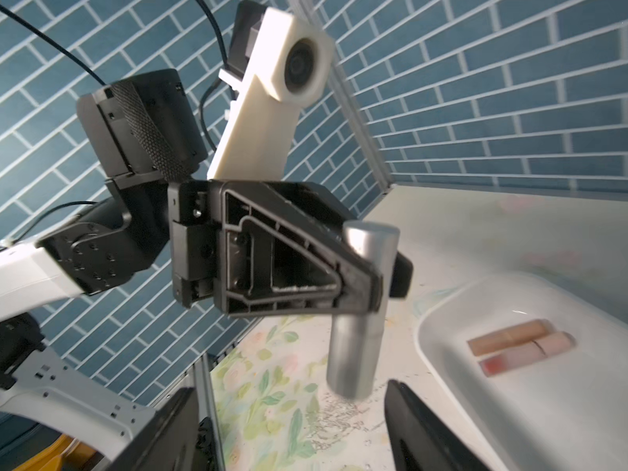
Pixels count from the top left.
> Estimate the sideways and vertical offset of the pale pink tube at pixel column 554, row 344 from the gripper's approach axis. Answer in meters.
right 0.310, then down 0.145
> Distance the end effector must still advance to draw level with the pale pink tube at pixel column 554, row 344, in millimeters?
165
